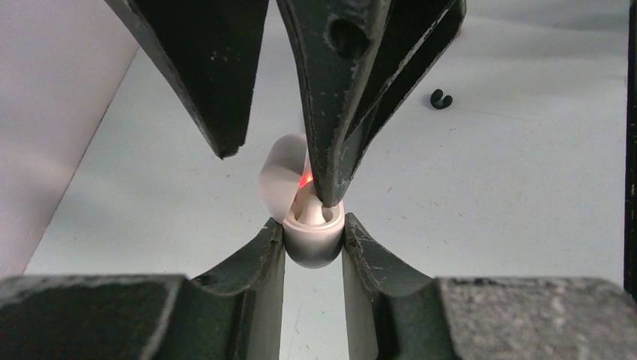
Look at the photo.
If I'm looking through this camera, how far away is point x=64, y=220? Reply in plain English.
Point x=64, y=220 sits about 0.461 meters away.
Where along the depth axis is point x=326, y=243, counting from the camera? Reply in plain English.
I'd estimate 0.119 meters.
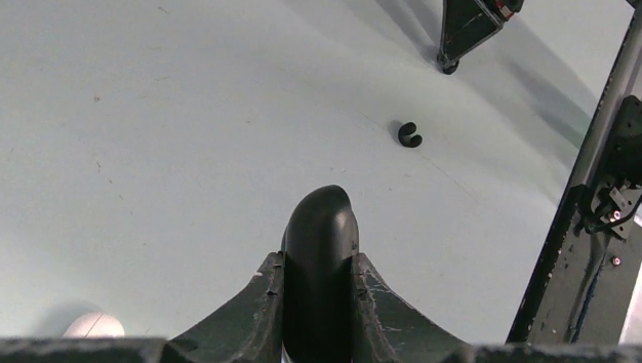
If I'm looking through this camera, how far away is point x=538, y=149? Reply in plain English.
Point x=538, y=149 sits about 0.530 meters away.
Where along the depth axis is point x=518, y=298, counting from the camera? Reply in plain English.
I'd estimate 0.467 meters.
